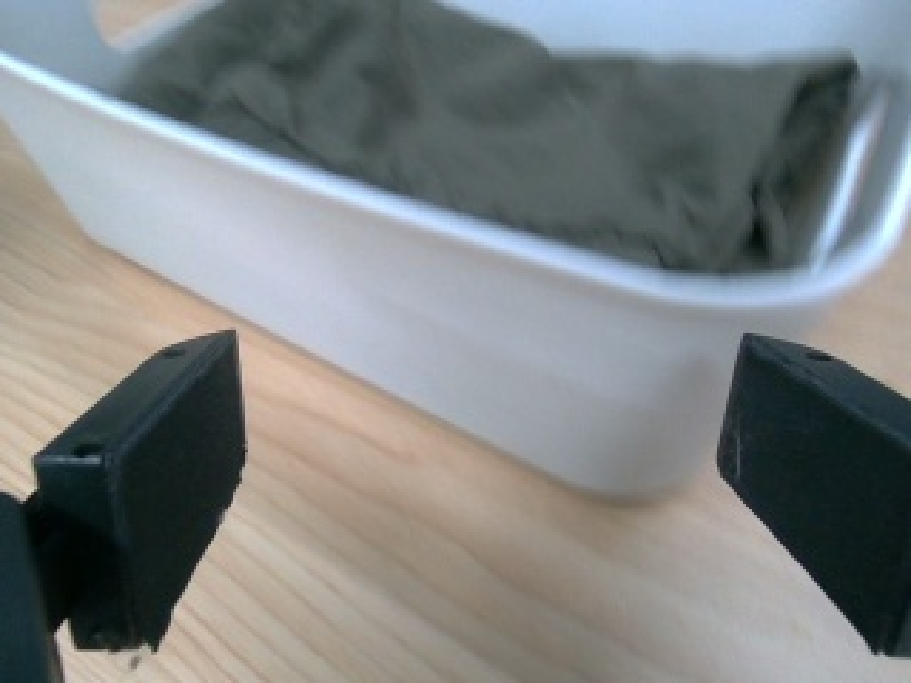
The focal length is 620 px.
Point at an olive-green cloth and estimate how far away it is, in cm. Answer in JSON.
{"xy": [641, 157], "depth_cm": 22.2}
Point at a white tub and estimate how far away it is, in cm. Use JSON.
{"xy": [562, 348], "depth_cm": 12.7}
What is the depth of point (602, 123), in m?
0.251
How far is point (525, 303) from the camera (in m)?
0.121
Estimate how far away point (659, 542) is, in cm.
16.8
